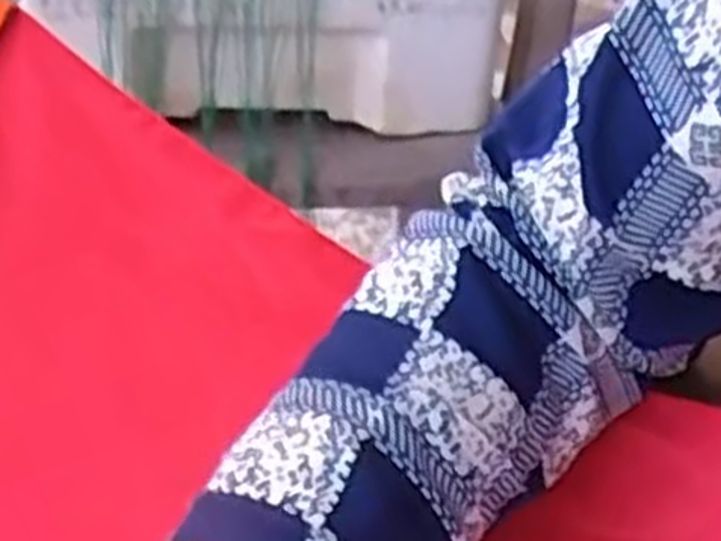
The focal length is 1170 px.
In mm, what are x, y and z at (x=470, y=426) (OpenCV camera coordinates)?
(30, 42, 313)

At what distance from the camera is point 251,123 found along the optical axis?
0.918m

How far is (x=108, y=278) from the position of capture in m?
0.431

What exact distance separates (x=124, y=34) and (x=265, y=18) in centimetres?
10.7

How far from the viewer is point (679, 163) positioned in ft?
0.979

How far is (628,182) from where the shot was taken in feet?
1.020

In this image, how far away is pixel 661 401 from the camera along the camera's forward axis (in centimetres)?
36.7

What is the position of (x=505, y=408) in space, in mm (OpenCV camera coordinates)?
(40, 38, 320)

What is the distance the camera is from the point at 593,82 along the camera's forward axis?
0.318 meters

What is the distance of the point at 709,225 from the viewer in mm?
304

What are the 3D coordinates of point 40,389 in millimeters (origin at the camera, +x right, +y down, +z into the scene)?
(-117, 43, 426)

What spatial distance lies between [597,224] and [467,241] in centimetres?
4.0

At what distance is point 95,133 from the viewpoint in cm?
44.1

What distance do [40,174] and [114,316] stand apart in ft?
0.191

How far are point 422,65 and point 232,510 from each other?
65.7 cm

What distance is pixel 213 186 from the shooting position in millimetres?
437

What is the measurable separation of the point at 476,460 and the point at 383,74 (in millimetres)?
633
